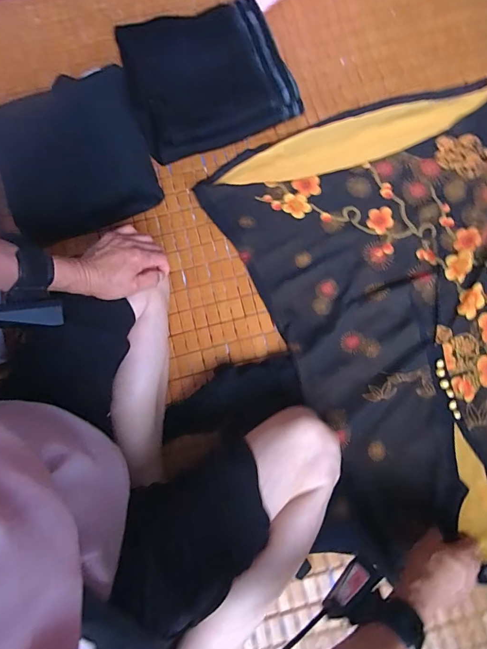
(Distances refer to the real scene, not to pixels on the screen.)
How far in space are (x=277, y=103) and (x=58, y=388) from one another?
593 mm

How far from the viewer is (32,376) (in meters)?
0.597

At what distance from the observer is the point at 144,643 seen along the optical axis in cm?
34.3

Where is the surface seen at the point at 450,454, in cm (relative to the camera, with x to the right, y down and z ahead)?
(31.0, 19.8, 52.7)

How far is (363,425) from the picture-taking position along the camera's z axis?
53.8 cm

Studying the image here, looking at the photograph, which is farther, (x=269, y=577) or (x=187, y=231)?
(x=187, y=231)

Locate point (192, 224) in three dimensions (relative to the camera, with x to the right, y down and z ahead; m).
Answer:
(-0.082, -0.164, 0.650)

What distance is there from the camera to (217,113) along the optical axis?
65.5 cm

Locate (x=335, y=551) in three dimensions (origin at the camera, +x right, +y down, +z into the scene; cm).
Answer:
(13.1, 32.0, 49.4)

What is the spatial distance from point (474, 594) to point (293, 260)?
55.4cm

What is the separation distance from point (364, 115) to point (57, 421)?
69.9 centimetres

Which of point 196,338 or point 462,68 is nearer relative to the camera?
point 196,338

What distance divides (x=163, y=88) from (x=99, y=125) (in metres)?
0.126

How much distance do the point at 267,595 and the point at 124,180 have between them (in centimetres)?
60.7

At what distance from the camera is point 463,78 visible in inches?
27.70

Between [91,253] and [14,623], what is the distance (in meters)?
0.397

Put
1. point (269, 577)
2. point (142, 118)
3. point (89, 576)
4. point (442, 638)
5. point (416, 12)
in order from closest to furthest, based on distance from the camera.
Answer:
point (89, 576)
point (269, 577)
point (442, 638)
point (142, 118)
point (416, 12)

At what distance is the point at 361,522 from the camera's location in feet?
1.645

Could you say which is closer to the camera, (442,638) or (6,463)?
(6,463)

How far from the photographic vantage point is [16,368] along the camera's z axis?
589mm

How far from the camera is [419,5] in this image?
0.723 meters

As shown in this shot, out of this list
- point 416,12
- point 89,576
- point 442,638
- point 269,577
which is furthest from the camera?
point 416,12

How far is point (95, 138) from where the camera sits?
0.654 metres
